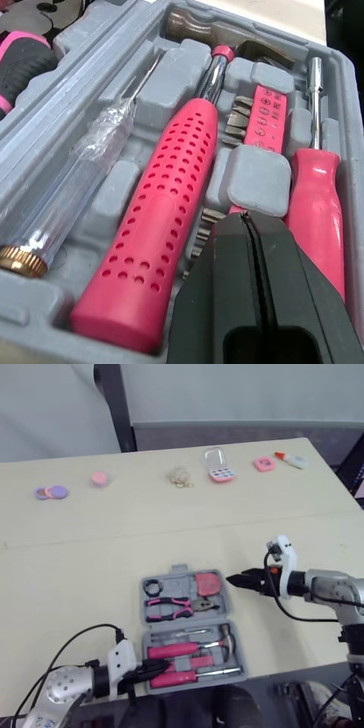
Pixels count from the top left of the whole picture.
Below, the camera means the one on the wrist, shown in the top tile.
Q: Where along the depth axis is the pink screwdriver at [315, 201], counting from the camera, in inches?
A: Approx. 4.7 in.
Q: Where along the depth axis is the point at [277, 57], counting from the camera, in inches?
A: Approx. 7.5 in.
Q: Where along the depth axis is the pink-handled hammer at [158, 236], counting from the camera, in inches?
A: Approx. 4.1 in.
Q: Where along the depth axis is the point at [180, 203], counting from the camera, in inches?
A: Approx. 4.5 in.
